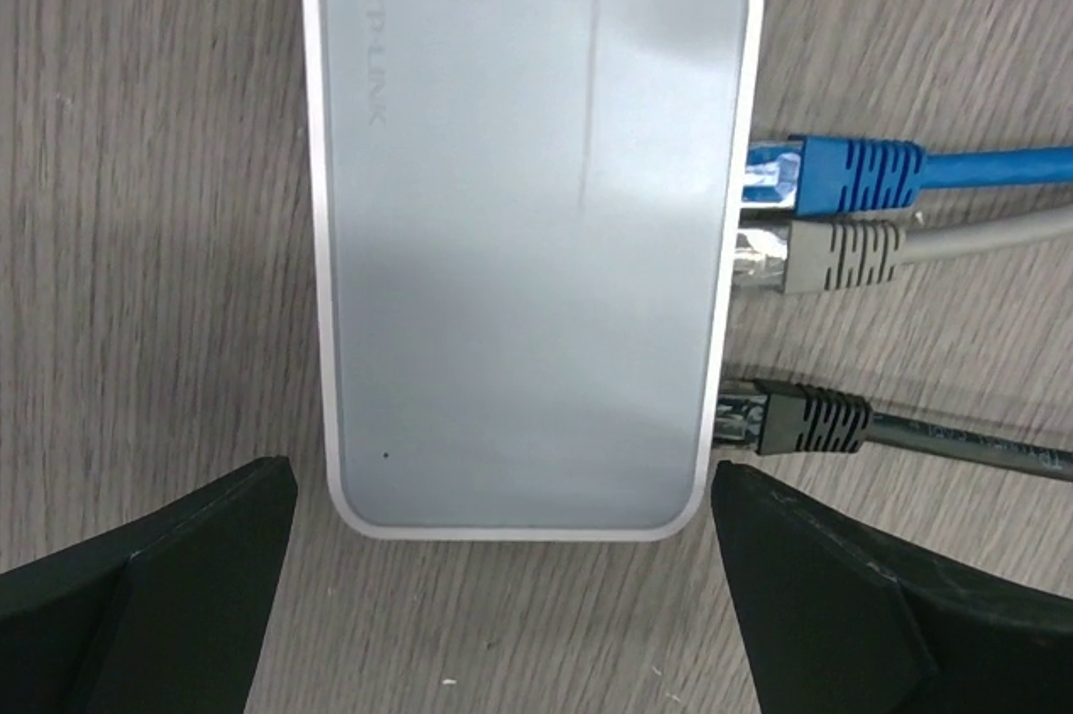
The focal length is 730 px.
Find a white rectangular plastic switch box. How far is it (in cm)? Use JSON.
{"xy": [532, 102], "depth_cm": 11.2}
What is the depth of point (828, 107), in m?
0.14
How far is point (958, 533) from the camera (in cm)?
16.7
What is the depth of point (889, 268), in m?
0.13
